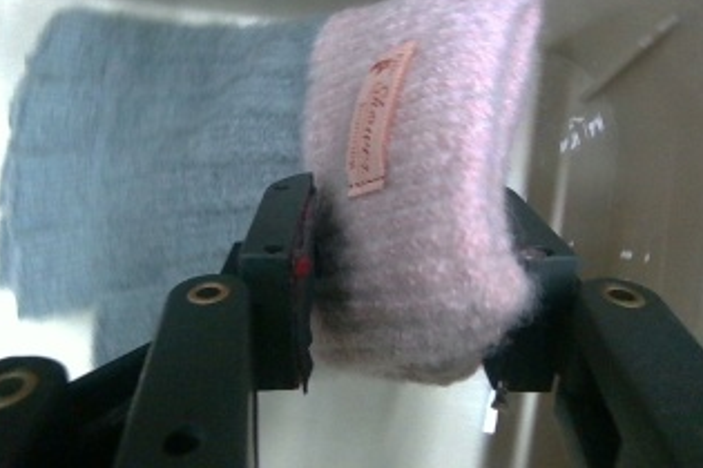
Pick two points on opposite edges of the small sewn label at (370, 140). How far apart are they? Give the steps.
Real size ≈ 2.9 cm
Opposite edges: (358, 194), (392, 49)
Apparent size = √((392 − 358)² + (194 − 49)²) = 149 px
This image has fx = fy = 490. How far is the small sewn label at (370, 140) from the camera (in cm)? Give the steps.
Distance from the camera = focal length × real size / apparent size = 490 × 2.9 / 149 = 9.5 cm
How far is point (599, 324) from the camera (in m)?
0.066
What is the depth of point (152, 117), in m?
0.158
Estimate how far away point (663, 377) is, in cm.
5.5
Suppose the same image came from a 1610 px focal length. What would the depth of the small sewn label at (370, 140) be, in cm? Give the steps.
Distance from the camera = focal length × real size / apparent size = 1610 × 2.9 / 149 = 31.3 cm
